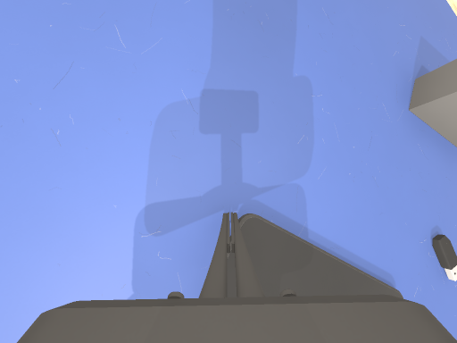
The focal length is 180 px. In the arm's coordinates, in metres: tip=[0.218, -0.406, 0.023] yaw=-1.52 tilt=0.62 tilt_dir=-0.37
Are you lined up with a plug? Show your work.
Plug: at (445, 255)
Where the gripper would land if it went straight down: (228, 215)
Gap right in the picture ≈ 0.203 m
Gap up in the picture ≈ -0.044 m
Picture right, in the arm's axes = (cos(yaw), sin(yaw)) = (cos(-1.52), sin(-1.52)) = (0.051, -0.999)
Picture up, in the arm's axes = (-sin(yaw), cos(yaw)) = (0.999, 0.051)
Move = gap right × picture right + gap up × picture up = 0.203 × (0.051, -0.999) + (-0.044) × (0.999, 0.051) = (-0.034, -0.205) m
New position = tip + move = (0.218, -0.406) + (-0.034, -0.205) = (0.184, -0.611) m
Length of the move = √((-0.034)² + (-0.205)²) = 0.208 m
Lined up (within 0.02 m)? 0.208 ≥ 0.02, so no
